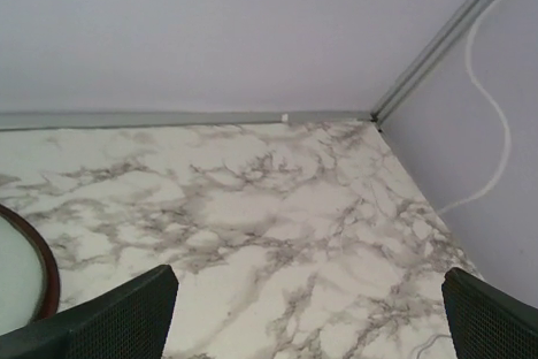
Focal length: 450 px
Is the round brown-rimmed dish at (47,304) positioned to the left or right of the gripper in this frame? left
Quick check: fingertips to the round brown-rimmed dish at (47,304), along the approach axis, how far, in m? 0.111 meters
